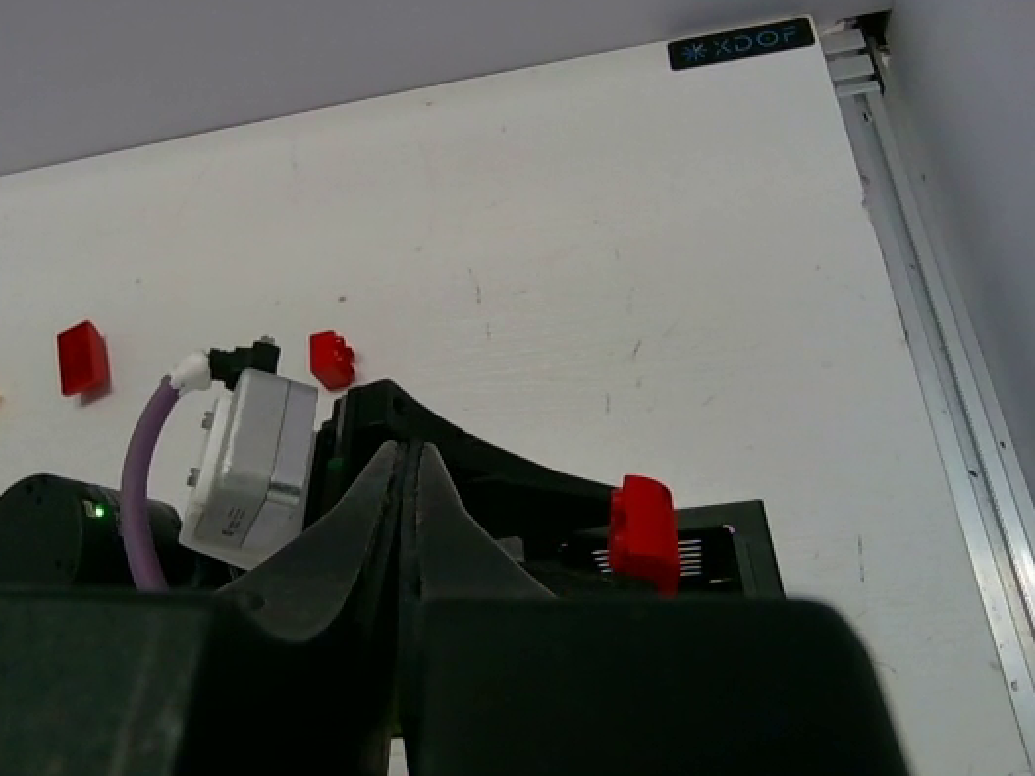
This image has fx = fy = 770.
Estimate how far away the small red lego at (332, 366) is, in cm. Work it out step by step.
Actual span ~ 4.3 cm
Edges: (332, 332), (332, 389)
Span in pixels = 389 - 332 = 57 px
Distance = focal length * actual span / span in pixels = 770 * 4.3 / 57 = 58.1 cm
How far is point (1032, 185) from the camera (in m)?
0.43
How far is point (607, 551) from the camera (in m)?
0.32
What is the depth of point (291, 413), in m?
0.23
